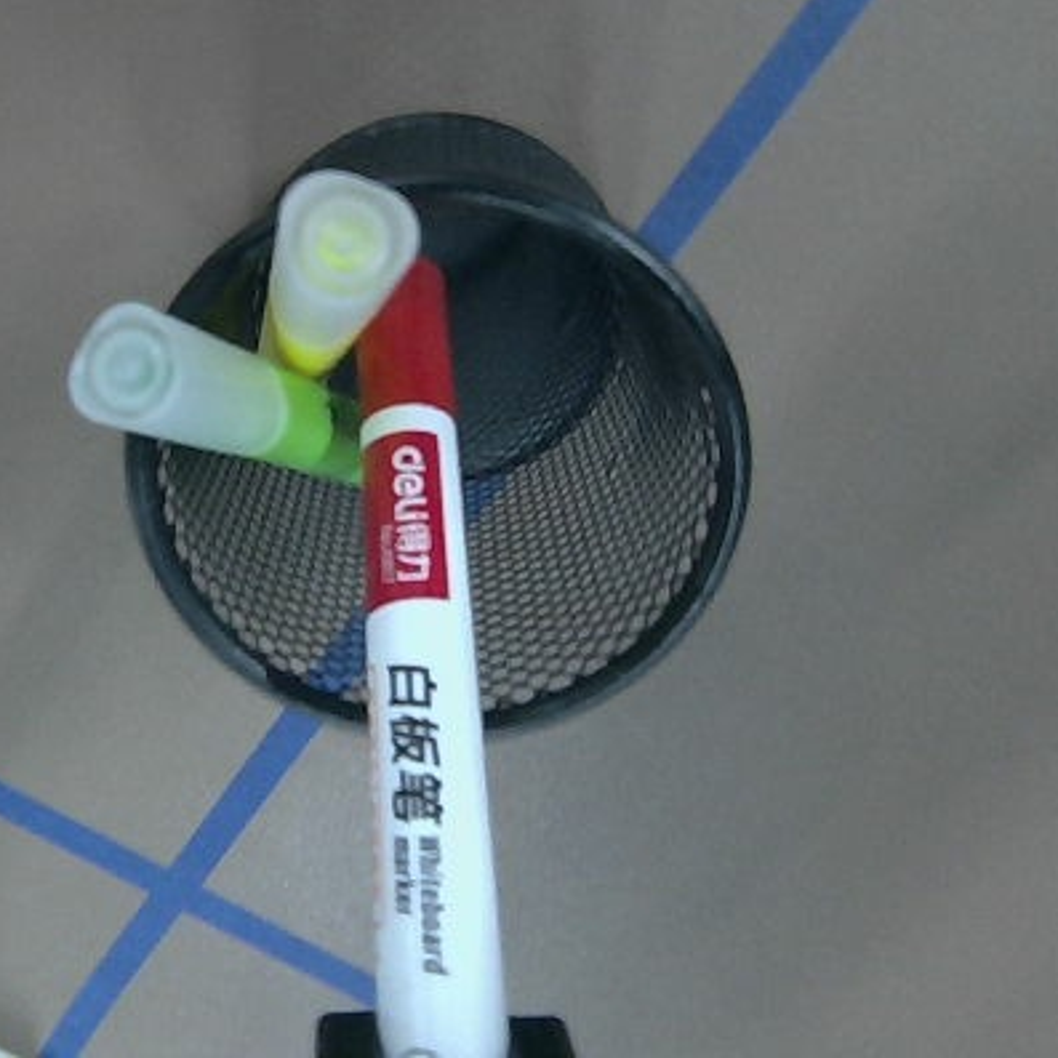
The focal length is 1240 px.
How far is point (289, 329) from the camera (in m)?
0.172
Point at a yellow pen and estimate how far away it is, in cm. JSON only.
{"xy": [323, 275], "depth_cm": 15.5}
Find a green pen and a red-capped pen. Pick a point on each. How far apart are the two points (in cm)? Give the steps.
Green pen: at (201, 387), depth ≈ 15.7 cm
Red-capped pen: at (411, 806), depth ≈ 14.9 cm
Gap in the image plane ≈ 5.7 cm
Depth gap = 15.7 - 14.9 = 0.8 cm
Total distance = √(gap in the image plane² + depth gap²) = √(5.7² + 0.8²) = 5.8 cm
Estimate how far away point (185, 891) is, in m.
0.327
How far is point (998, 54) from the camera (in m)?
0.240
